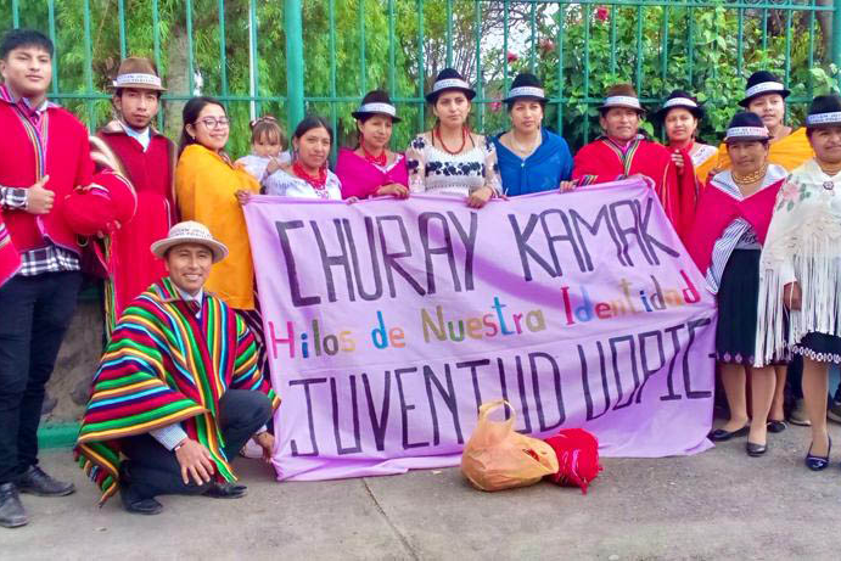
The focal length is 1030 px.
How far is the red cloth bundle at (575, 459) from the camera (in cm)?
455.5
